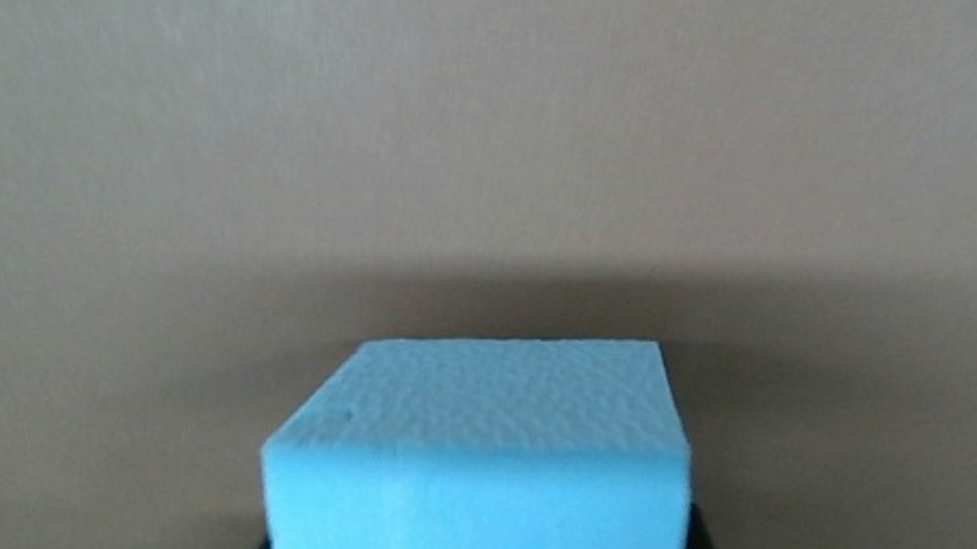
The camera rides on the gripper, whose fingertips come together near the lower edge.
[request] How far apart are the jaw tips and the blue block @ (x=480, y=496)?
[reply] Estimated at 5.1 cm.
